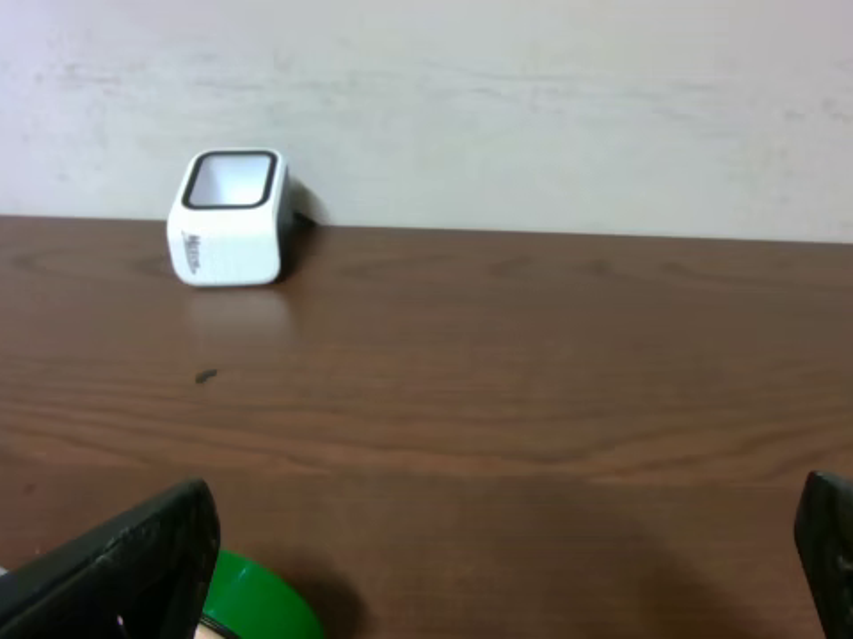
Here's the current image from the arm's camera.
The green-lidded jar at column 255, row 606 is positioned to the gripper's left.
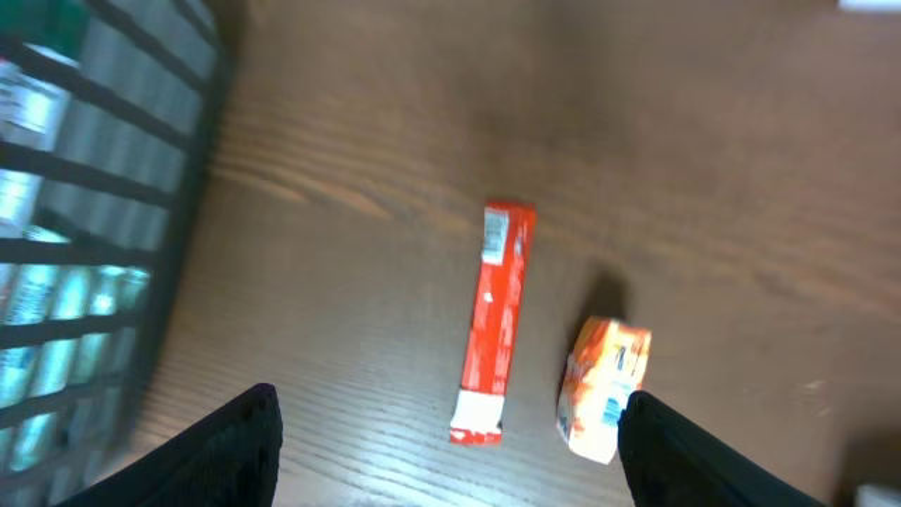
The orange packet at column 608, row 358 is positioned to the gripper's right.
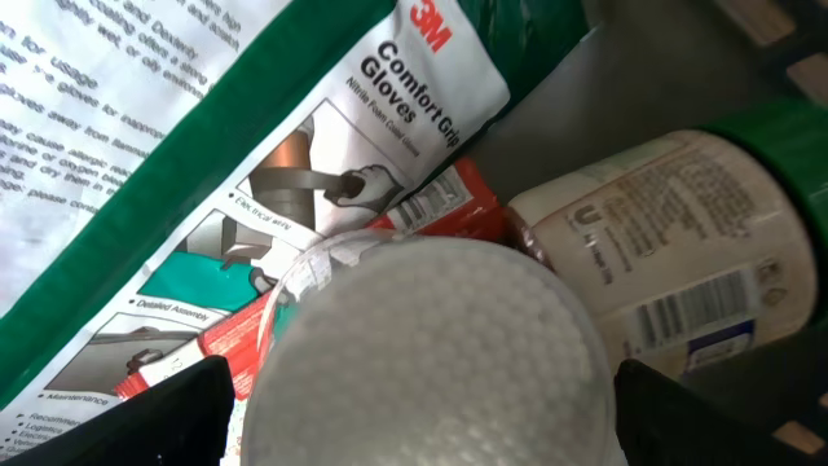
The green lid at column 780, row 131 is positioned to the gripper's right.
